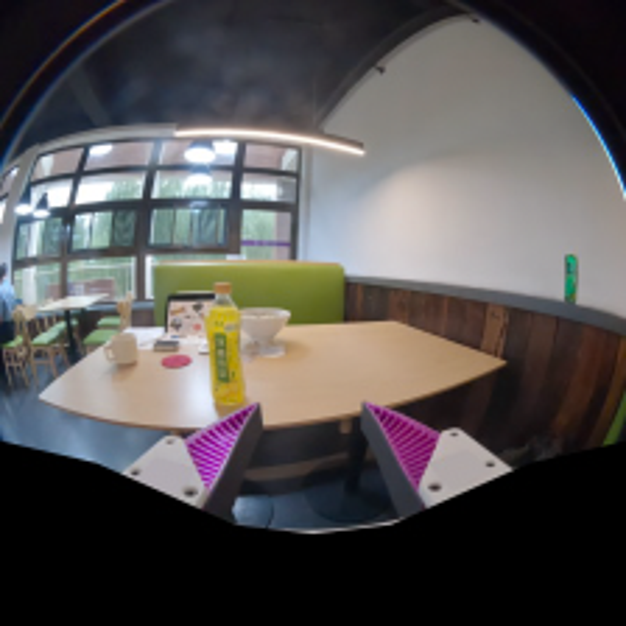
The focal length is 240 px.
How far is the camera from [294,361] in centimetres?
67.4

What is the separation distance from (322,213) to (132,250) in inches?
106.57

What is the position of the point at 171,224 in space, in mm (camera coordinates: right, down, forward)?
(-2022, -1228, 2871)

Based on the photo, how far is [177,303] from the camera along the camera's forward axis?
3.000 ft

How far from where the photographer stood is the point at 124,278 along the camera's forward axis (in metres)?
2.702

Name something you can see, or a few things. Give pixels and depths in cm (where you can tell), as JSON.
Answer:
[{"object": "wooden table", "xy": [336, 367], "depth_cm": 64.8}, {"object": "white cup", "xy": [124, 350], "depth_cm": 50.6}, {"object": "white bowl", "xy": [264, 328], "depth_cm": 76.9}, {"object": "yellow-green bottle", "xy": [227, 356], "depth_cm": 41.2}, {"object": "green bottle", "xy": [571, 278]}]

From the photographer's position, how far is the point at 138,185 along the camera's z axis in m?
2.474

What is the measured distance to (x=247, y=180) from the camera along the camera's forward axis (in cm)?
316.6

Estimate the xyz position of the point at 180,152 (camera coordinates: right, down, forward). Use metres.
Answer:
(-1.989, -2.360, 2.596)

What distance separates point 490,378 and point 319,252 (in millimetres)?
2443

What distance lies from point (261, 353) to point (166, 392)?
1.119ft

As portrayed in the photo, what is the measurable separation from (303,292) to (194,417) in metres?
1.427

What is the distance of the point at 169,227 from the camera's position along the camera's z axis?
9.389ft

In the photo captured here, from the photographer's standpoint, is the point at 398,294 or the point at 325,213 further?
the point at 325,213

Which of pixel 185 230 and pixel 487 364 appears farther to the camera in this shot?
pixel 185 230

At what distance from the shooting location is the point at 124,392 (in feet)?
1.252

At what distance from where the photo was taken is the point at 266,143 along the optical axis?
120.12 inches

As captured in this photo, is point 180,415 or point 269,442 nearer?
point 180,415
